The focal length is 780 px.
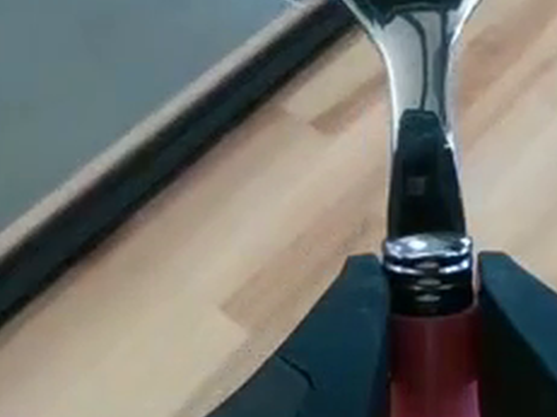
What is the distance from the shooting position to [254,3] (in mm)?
1858

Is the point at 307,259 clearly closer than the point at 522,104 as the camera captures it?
Yes

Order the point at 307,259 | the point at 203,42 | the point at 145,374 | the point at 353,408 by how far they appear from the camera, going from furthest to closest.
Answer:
the point at 203,42
the point at 307,259
the point at 145,374
the point at 353,408

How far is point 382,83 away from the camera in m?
0.468

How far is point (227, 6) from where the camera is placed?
1858mm

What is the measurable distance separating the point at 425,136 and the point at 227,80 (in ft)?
1.194

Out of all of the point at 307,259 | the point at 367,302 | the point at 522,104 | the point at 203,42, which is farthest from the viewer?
the point at 203,42

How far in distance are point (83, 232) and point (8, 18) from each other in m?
1.644

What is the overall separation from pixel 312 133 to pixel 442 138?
0.352 meters

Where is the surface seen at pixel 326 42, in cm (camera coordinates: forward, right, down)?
(48.4, 3.1, -10.4)

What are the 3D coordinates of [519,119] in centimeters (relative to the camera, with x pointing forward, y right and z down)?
(44.3, 14.1, -5.2)

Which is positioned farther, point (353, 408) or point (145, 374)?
point (145, 374)

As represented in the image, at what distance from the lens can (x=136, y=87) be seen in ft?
5.657

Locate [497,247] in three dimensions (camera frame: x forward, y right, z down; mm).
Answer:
(395, 113, 20)

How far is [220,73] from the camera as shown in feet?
1.510

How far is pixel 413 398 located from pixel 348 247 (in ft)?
0.998

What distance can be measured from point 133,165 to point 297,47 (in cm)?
12.8

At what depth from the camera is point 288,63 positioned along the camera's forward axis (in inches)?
18.46

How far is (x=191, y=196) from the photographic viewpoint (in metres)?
0.428

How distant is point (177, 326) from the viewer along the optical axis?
15.07 inches

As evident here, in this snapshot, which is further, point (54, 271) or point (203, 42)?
point (203, 42)

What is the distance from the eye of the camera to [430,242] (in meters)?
0.096

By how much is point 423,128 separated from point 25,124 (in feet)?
5.535
